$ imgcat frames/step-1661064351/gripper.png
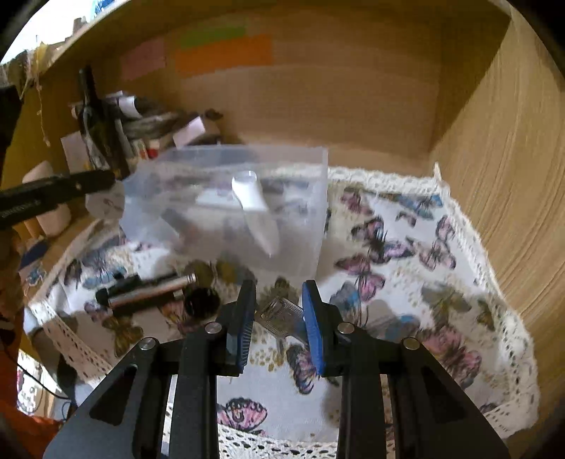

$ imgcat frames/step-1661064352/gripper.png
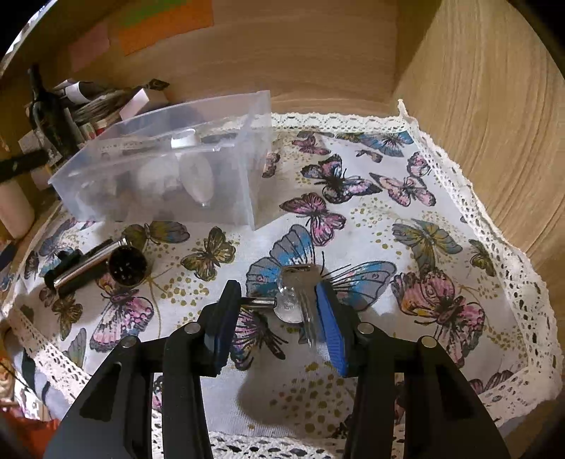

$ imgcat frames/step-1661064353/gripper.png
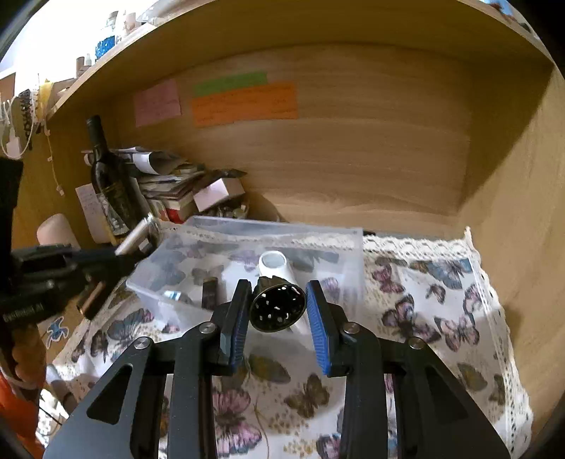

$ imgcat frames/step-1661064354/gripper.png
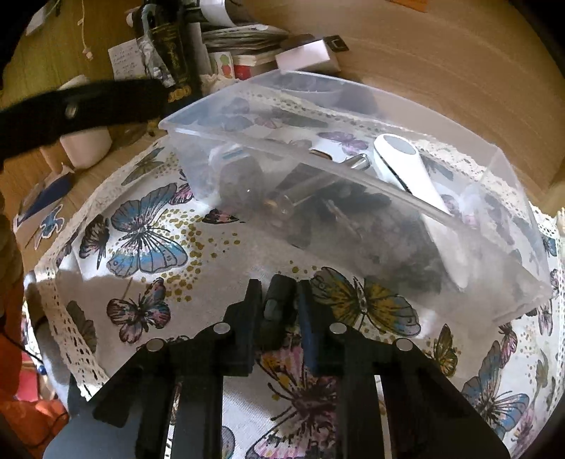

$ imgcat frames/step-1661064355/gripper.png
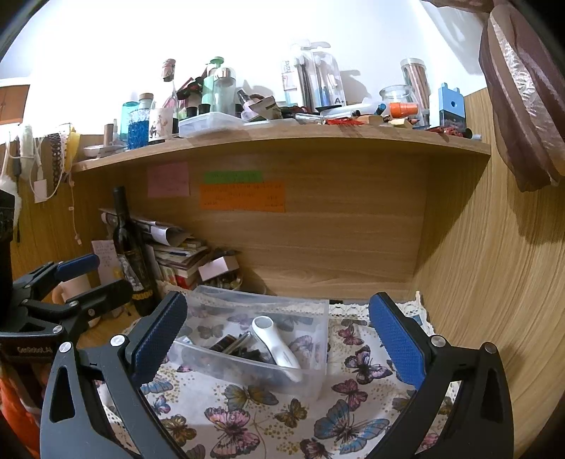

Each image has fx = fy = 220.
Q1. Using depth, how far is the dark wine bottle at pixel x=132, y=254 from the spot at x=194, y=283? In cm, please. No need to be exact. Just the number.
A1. 16

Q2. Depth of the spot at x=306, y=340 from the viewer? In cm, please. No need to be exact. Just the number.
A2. 36

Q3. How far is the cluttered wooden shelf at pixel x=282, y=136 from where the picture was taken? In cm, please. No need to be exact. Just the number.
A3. 22

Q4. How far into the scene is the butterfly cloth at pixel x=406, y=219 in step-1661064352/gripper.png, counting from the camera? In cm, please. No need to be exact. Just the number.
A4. 17

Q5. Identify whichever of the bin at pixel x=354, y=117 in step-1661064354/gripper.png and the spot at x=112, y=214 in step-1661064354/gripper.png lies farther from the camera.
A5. bin at pixel x=354, y=117 in step-1661064354/gripper.png

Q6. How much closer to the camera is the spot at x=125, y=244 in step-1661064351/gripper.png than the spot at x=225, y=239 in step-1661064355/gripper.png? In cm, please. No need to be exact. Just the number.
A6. 27

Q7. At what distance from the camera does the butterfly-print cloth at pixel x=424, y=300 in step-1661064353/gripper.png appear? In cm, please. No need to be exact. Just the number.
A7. 23

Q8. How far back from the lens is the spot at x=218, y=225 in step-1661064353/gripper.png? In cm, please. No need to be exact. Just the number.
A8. 33

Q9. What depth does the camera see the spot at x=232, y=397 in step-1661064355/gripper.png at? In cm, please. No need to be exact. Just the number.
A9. 24

